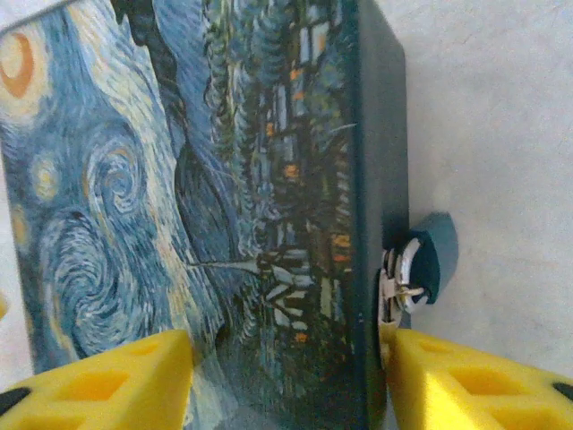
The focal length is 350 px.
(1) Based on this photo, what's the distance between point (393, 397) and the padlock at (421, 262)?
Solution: 3.6 centimetres
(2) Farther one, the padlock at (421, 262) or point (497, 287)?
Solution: point (497, 287)
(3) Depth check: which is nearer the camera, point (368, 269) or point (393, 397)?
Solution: point (368, 269)
